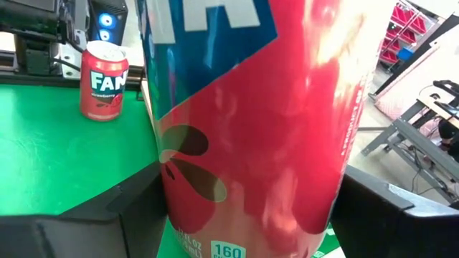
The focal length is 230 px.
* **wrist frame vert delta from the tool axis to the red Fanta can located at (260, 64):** Up: 2 inches.
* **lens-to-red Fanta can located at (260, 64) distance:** 2 inches.
